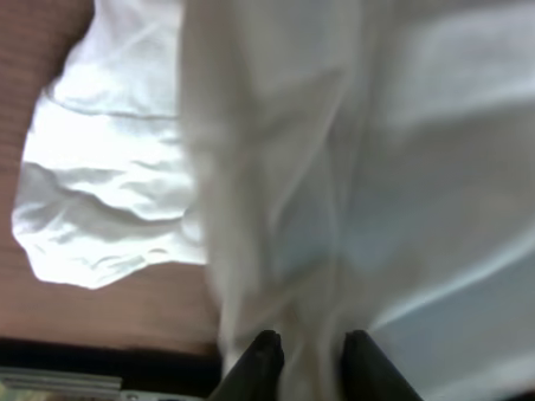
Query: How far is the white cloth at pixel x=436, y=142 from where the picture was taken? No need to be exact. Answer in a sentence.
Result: The white cloth at pixel x=436, y=142 sits about 15 cm away.
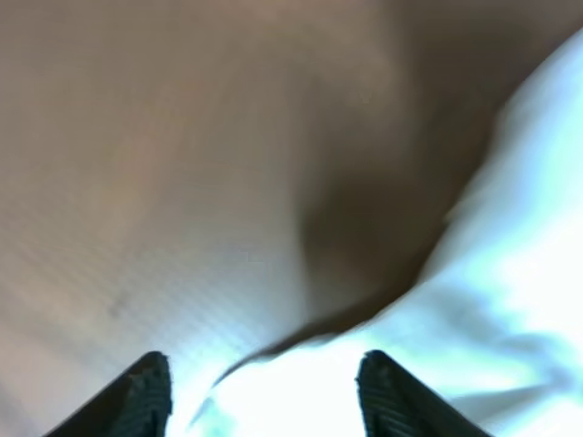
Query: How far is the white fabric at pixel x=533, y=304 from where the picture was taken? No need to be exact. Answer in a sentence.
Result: The white fabric sits about 19 cm away.
